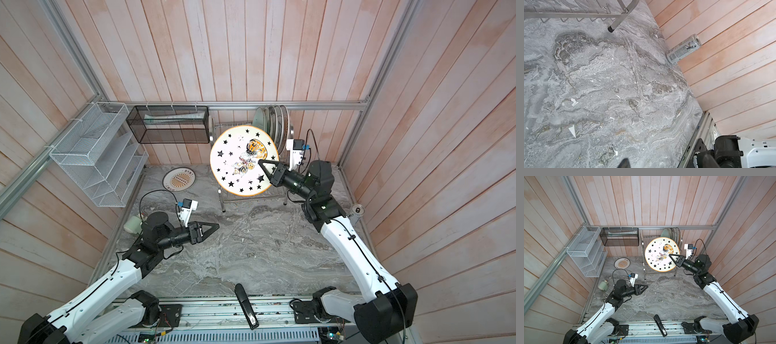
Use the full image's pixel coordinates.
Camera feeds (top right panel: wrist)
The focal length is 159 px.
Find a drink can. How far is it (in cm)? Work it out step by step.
Position in the image: (683, 48)
Edges: (667, 60), (699, 39)
Span in the image = sqrt((699 - 667)^2 + (60 - 39)^2) = 38 px
True span ≈ 15.3 cm
Depth = focal length * true span / span in the image = 159 * 15.3 / 38 = 64.0 cm
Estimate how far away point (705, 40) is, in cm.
75.3
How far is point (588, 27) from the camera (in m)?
0.399
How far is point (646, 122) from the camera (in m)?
0.419
